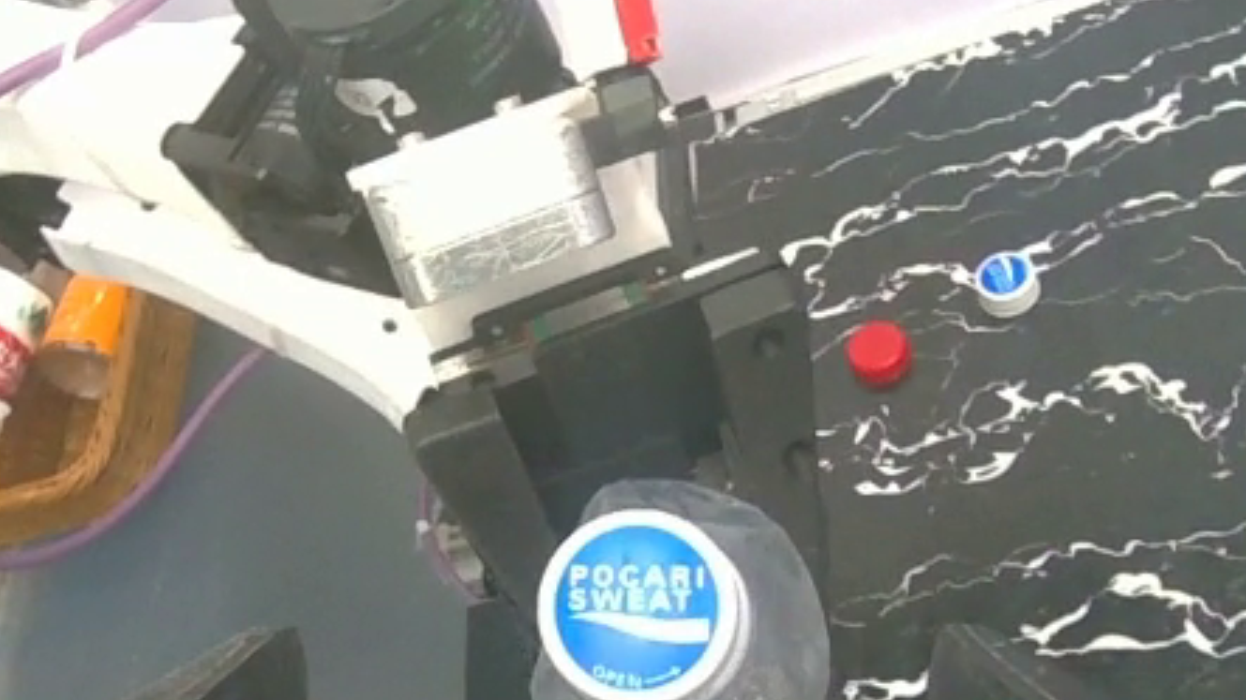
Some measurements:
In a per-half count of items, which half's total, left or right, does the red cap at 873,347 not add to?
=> left
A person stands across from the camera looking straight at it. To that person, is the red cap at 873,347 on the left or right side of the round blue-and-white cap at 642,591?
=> left
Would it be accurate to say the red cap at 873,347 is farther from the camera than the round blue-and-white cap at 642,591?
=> yes
